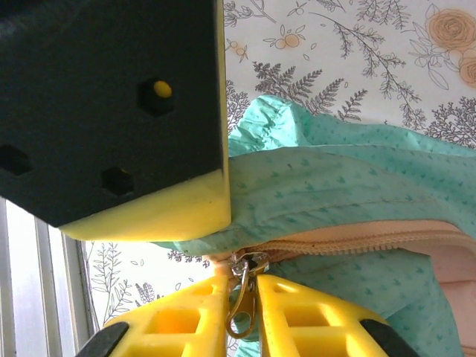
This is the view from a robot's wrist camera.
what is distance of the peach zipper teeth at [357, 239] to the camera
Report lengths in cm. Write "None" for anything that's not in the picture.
9.6
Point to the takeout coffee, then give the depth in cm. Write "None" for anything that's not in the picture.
None
